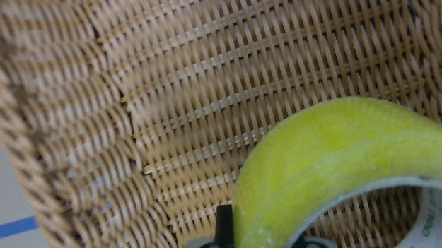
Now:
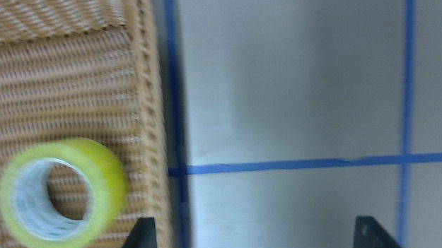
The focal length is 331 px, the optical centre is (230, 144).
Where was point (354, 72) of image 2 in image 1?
out of view
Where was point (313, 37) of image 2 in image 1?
out of view
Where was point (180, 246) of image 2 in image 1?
out of view
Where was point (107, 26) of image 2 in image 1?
out of view
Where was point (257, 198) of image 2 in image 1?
out of view
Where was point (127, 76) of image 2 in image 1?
out of view
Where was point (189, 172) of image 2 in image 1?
out of view
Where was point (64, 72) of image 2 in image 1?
out of view
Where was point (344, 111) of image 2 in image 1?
out of view
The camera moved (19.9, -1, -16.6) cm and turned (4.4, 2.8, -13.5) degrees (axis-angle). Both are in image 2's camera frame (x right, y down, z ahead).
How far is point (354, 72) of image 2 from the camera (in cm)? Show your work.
In image 1: out of view, so can't triangulate
Estimated depth: about 33.7 cm
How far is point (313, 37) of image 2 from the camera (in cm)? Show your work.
In image 1: out of view, so can't triangulate
Estimated depth: about 33.5 cm
